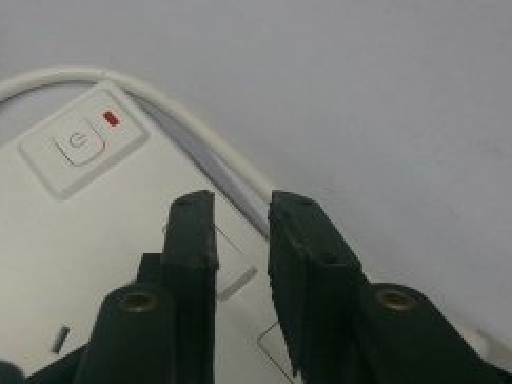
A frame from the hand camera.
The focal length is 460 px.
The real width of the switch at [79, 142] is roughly 1.2 cm.
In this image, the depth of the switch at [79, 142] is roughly 15.2 cm.
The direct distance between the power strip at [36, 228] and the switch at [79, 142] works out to 3.2 cm.
